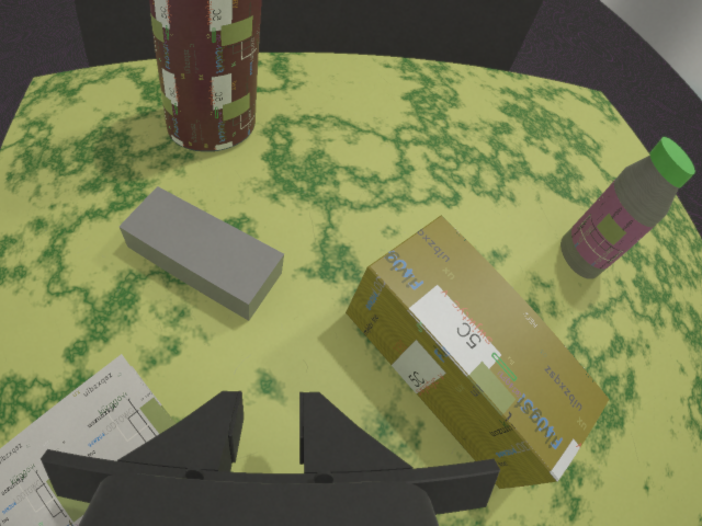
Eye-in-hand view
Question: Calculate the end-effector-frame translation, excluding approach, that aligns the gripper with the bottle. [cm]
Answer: right by 21.5 centimetres, up by 6.7 centimetres

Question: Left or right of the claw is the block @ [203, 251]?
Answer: left

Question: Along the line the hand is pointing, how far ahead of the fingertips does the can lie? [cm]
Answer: 11.1 centimetres

